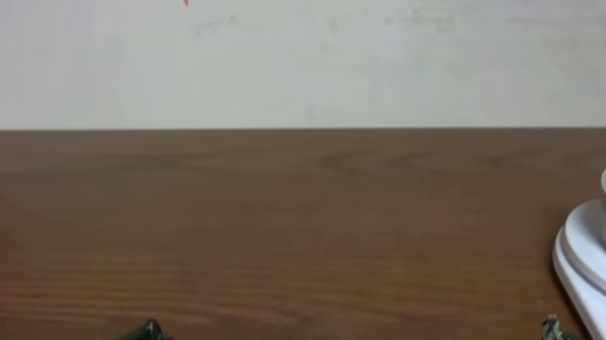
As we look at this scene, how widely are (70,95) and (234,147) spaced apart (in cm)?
24.2

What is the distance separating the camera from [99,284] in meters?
0.368

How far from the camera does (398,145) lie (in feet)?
1.820

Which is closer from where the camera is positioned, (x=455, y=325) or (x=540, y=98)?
(x=455, y=325)

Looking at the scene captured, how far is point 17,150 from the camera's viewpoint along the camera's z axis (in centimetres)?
60.7

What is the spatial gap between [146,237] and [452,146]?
359 mm

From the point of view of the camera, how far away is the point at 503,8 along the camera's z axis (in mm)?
525

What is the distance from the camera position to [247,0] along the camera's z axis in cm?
55.8

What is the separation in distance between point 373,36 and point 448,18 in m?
0.093

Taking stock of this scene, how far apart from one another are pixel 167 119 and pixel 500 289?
1.603 feet

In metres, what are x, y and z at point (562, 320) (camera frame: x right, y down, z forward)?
(0.183, 0.106, 0.289)

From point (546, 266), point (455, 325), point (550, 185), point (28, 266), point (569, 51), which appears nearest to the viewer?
point (455, 325)

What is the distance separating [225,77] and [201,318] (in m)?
0.361

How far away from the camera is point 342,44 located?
0.569m

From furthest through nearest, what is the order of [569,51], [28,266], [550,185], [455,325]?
[569,51]
[550,185]
[28,266]
[455,325]

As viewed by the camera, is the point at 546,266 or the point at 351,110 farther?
the point at 351,110

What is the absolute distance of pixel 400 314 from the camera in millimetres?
310

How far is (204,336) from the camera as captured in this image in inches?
12.19

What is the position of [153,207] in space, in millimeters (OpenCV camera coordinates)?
(-146, 38, 463)

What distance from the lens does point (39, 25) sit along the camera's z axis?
1.976ft

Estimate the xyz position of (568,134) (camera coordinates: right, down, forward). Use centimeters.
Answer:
(35.0, -4.8, 55.4)

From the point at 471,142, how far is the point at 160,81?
16.18 inches

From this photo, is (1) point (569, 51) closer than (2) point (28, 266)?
No
